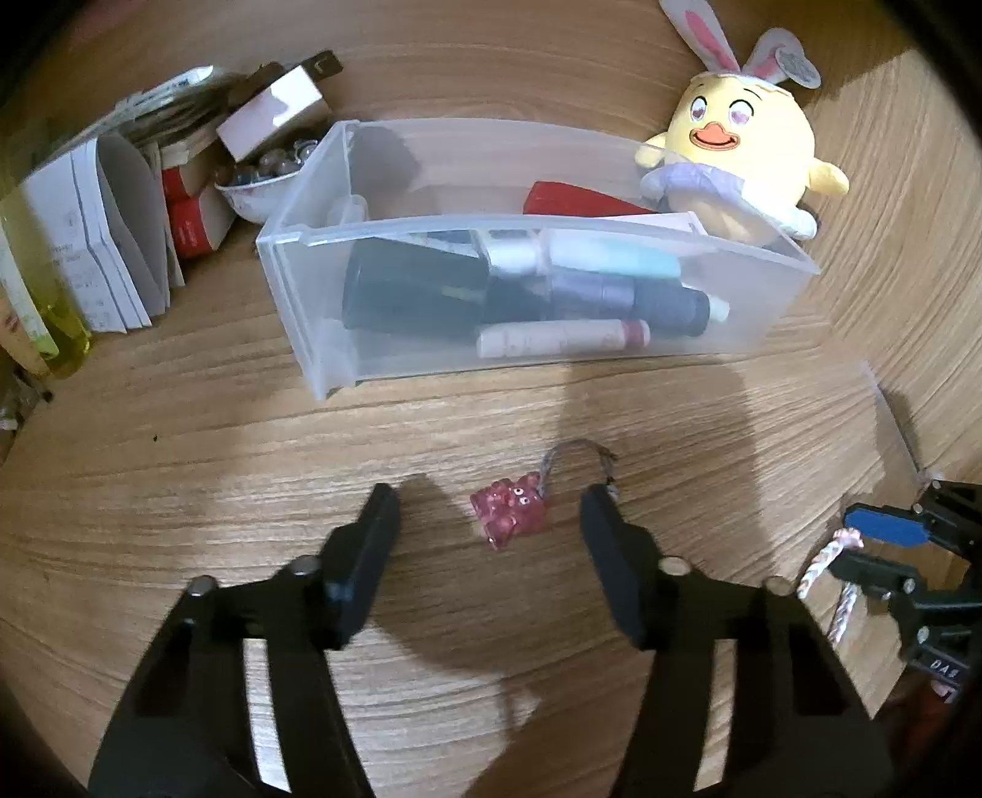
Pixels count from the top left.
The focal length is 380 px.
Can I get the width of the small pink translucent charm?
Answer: 22 mm
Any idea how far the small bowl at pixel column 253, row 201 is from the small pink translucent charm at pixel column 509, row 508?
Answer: 238 mm
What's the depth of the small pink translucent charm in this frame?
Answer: 124 mm
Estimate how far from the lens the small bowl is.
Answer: 185 mm
